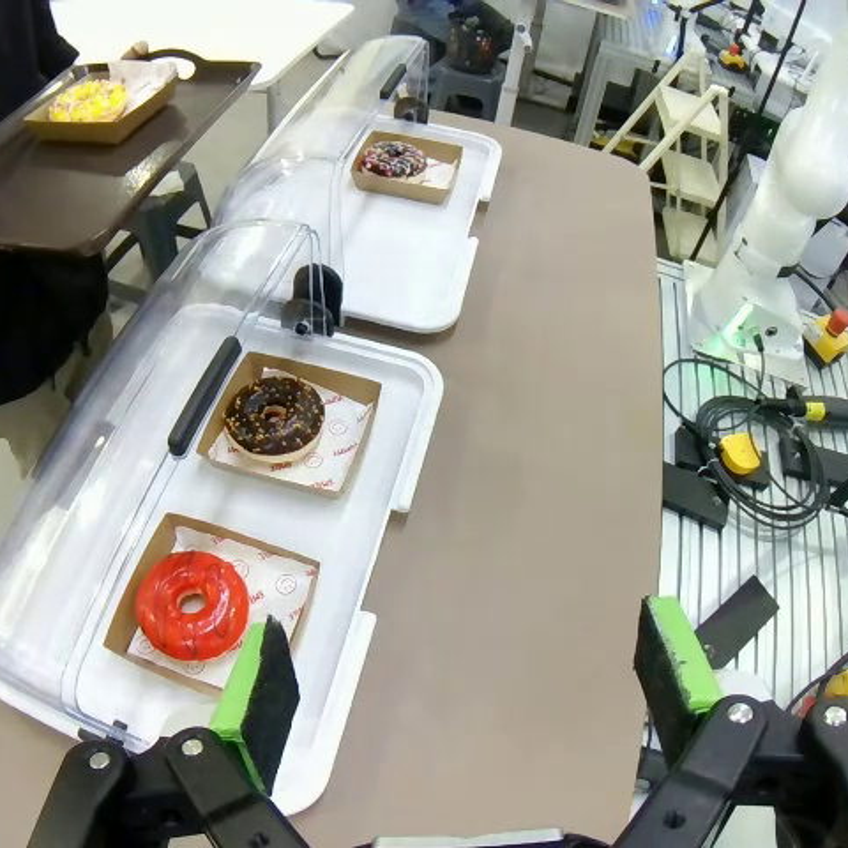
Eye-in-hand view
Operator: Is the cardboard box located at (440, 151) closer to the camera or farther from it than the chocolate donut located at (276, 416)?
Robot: Farther.
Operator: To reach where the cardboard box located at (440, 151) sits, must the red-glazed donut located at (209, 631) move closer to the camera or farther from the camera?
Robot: Farther.
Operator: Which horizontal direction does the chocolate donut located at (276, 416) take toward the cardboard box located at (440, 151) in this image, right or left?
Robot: Right.
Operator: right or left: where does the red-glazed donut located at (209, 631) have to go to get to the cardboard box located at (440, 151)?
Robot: Right.
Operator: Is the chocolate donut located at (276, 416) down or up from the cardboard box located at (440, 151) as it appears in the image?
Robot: Down.
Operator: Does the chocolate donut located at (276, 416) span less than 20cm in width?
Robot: Yes.
